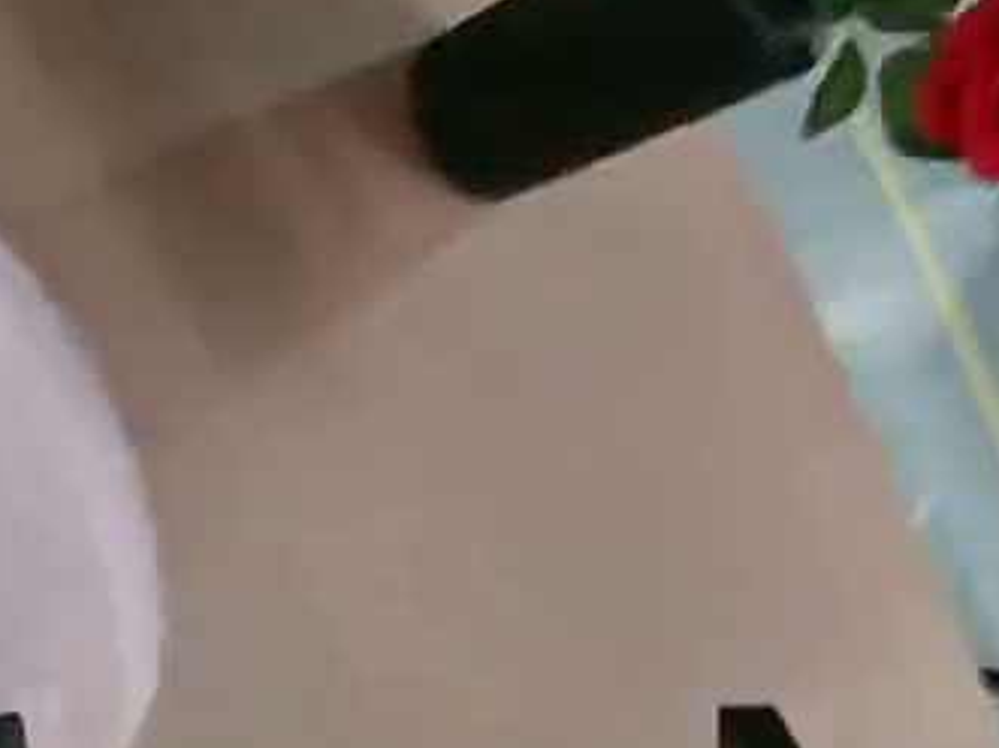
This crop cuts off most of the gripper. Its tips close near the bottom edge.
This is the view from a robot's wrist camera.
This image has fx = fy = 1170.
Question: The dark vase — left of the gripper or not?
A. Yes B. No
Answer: B

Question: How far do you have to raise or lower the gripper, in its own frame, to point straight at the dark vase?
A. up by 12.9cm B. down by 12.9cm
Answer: A

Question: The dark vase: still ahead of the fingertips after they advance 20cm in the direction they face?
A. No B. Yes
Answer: B

